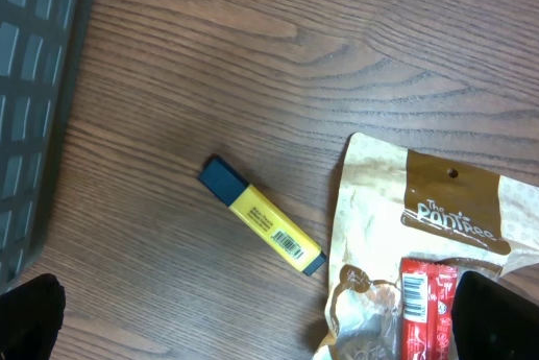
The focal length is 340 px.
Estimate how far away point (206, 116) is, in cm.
26.3
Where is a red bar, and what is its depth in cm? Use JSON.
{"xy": [425, 310], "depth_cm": 22.9}
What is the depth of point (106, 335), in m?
0.298
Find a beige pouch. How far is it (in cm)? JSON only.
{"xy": [450, 212], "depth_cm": 22.8}
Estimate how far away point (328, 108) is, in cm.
25.5
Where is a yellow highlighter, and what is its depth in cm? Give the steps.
Location: (261, 216)
Edges: (205, 164), (318, 267)
Size in the image = sqrt((318 - 205)**2 + (267 - 164)**2) = 153 px
Actual size ~ 11.6 cm
Depth = focal length * actual size / size in the image = 340 * 11.6 / 153 = 25.8 cm
